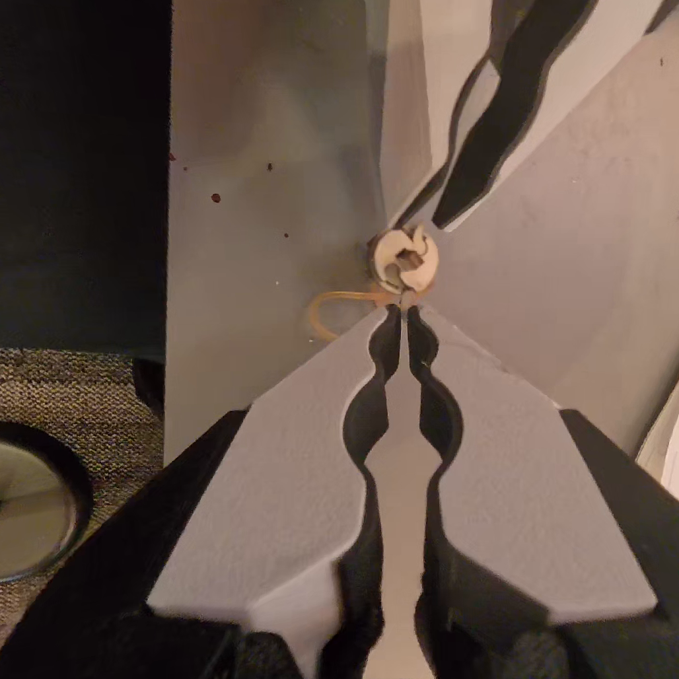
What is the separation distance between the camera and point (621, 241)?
19.7cm

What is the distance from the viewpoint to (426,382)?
102 millimetres

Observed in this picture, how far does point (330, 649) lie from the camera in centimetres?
19.9

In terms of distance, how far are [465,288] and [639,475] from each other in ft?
0.397

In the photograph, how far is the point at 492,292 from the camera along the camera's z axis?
192 mm

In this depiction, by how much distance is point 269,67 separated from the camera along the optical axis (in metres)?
0.171

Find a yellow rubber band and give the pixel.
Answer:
[331,310]

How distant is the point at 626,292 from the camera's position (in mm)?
201

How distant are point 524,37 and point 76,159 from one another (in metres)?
0.161

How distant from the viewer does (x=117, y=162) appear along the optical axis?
21.2cm

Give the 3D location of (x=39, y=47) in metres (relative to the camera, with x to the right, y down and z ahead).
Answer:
(-0.092, -0.092, 0.188)

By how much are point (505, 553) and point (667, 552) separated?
22mm

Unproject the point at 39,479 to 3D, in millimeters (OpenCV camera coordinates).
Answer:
(-412, 203, 806)

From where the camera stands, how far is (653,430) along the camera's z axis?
20.6 centimetres
